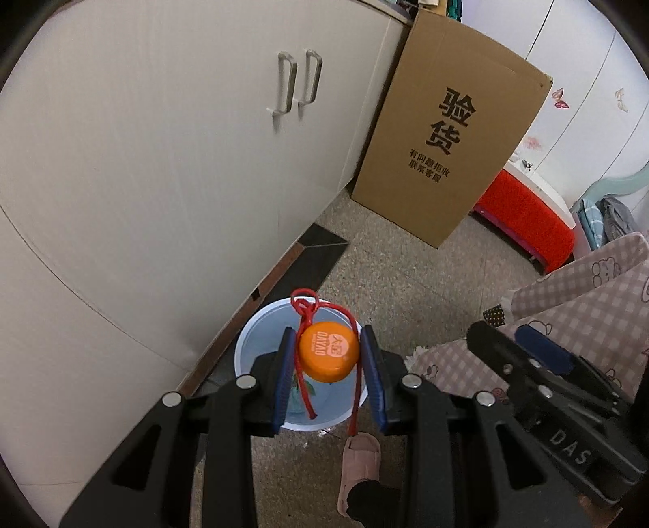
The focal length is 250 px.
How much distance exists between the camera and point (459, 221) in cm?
83.2

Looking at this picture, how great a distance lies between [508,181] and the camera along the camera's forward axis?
2.880 ft

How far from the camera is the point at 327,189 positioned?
766mm

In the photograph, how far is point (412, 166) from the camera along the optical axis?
2.525 feet

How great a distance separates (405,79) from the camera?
1.814 ft

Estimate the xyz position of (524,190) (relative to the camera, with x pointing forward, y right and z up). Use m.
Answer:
(0.853, 0.929, 0.381)

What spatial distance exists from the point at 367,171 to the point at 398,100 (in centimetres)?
30.9

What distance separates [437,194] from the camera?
0.799 metres

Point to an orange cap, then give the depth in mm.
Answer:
[329,351], 108 mm

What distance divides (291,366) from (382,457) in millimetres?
665

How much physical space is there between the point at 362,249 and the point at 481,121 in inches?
23.63

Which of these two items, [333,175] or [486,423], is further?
[333,175]

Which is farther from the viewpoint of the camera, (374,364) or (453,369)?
(453,369)

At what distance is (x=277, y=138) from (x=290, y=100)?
80 millimetres

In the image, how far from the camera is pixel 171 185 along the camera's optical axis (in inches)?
8.65

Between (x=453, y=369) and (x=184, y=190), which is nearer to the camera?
(x=184, y=190)

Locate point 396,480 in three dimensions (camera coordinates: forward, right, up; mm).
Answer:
(501, 198, -588)

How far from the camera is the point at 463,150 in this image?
63.1cm
